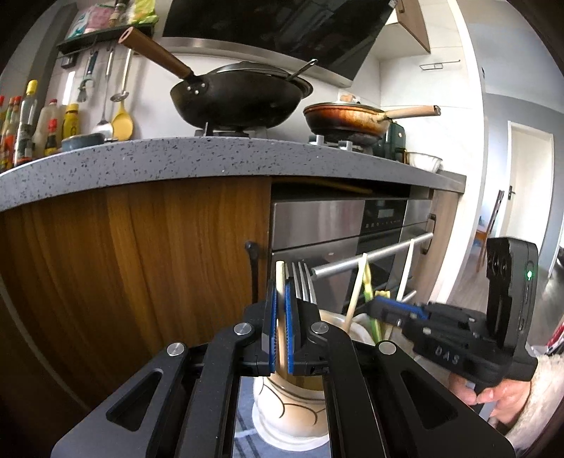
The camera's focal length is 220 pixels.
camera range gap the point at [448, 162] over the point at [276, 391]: 71 cm
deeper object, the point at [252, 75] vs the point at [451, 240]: The point at [451, 240]
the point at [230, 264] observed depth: 29 cm
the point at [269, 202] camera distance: 30 cm
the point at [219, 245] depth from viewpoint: 28 cm
